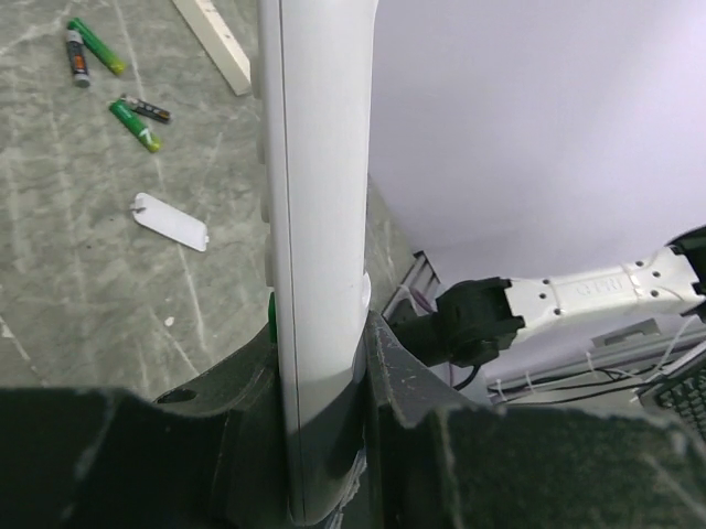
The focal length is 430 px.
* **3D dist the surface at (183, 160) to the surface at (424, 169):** 48 centimetres.
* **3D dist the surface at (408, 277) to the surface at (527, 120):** 31 centimetres.
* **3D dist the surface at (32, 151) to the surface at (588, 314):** 50 centimetres.
